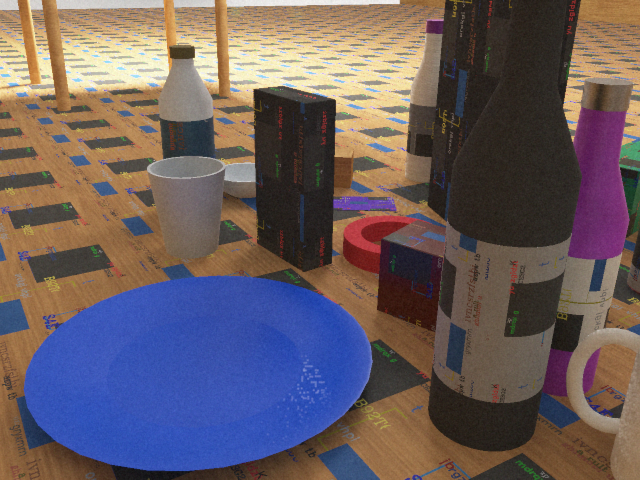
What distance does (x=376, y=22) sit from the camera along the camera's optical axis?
3793mm

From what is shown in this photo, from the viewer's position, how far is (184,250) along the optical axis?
27.38 inches

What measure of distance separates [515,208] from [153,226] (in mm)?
530

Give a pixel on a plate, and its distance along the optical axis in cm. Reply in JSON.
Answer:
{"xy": [198, 373], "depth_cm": 49.7}

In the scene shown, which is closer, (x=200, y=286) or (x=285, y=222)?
(x=200, y=286)

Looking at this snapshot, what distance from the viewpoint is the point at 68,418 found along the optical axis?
0.43m

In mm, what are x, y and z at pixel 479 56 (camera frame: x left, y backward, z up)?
(-175, -696, 201)

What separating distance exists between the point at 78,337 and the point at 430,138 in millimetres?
595

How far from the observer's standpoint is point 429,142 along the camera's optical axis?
0.94 metres

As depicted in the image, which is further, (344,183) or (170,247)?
(344,183)

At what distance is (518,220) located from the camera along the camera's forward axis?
0.36m

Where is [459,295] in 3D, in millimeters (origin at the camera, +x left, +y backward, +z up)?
(-87, -399, -35)

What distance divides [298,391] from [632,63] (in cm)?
224.1

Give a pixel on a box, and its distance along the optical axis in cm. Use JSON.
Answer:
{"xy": [295, 174], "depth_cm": 64.2}

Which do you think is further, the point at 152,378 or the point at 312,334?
the point at 312,334

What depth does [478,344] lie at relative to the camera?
400 mm

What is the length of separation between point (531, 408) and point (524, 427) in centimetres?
1.5

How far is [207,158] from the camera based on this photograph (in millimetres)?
722

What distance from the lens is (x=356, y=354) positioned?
0.50 meters
